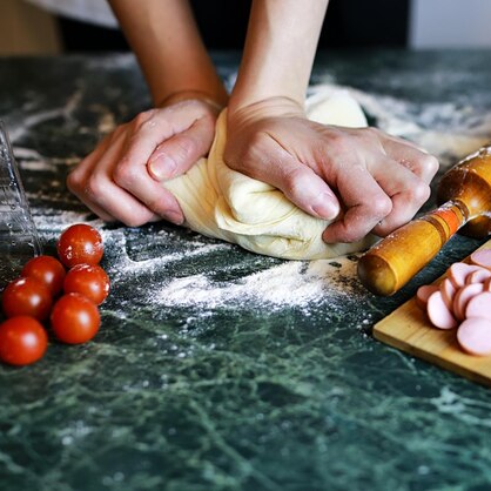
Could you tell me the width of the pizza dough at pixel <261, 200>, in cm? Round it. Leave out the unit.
14
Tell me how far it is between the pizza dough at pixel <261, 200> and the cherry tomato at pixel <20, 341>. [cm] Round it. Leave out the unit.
20
